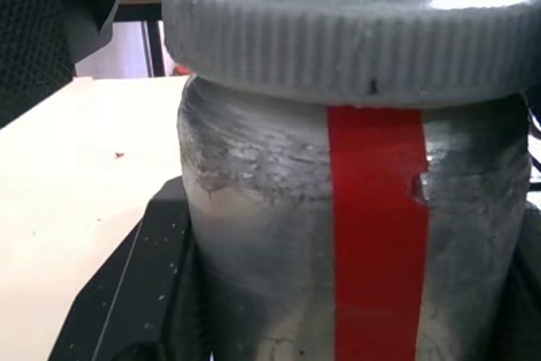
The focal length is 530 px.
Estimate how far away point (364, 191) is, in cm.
5.6
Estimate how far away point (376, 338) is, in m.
0.062
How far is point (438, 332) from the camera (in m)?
0.063
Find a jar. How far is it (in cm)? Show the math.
Location: (359, 299)
Edges: (190, 212), (522, 212)
Size in the image = 522 - 190 = 332 px
Real size ≈ 4.1 cm
Distance = focal length · real size / size in the image = 530 · 4.1 / 332 = 6.5 cm
